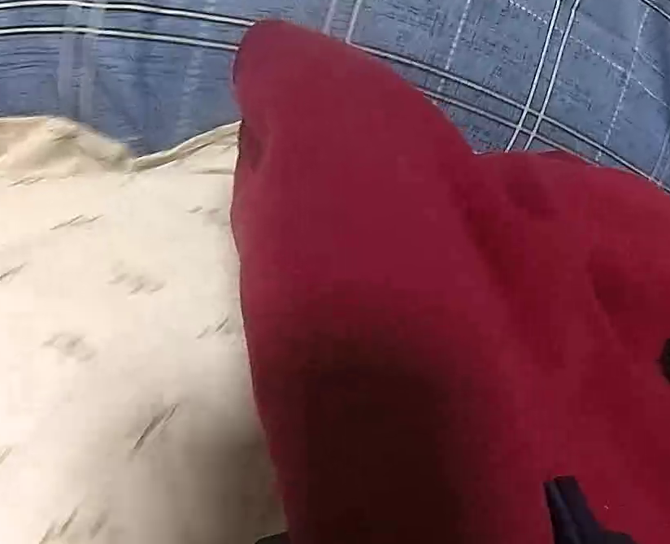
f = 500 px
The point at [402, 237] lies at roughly 10.5cm from the camera.
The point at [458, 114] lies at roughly 29.6cm from the camera.
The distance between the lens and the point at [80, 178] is 23.8cm.
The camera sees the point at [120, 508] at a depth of 12.3cm.
